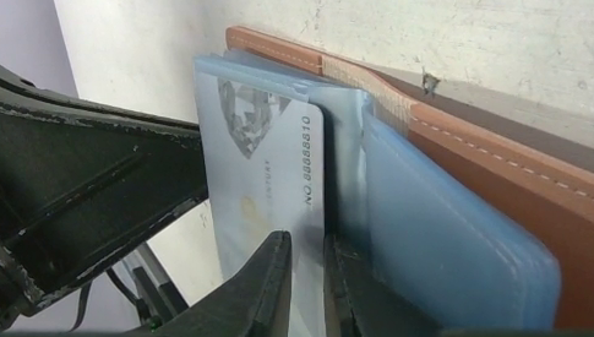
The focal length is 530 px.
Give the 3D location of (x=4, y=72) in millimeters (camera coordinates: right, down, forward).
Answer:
(-102, -33, 189)

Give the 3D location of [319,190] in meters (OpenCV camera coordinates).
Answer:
(0.006, 0.006, 0.138)

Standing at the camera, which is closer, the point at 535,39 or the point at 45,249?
the point at 535,39

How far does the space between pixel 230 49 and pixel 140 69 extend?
0.148 m

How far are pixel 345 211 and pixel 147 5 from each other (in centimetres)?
18.3

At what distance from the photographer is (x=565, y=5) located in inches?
3.08

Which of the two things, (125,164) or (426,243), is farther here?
(125,164)

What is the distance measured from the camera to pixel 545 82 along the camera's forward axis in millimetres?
85

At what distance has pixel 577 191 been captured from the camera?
82 mm

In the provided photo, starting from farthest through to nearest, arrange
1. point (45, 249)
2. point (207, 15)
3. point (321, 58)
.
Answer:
point (207, 15) → point (45, 249) → point (321, 58)

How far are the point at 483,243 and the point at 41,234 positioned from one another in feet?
0.467

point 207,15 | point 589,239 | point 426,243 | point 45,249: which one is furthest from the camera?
point 207,15

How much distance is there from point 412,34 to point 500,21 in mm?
23

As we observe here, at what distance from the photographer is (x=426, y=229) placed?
0.349ft

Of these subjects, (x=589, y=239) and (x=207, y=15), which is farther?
(x=207, y=15)

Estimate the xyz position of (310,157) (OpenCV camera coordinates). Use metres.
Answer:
(0.004, -0.003, 0.136)

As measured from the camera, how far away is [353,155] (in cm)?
12.9

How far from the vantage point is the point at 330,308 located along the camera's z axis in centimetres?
12.7

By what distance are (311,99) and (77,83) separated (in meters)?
0.503

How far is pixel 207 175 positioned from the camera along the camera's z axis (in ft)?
0.592

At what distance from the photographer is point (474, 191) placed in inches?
3.97

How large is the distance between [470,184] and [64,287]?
0.434ft

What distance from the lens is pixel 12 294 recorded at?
165 mm
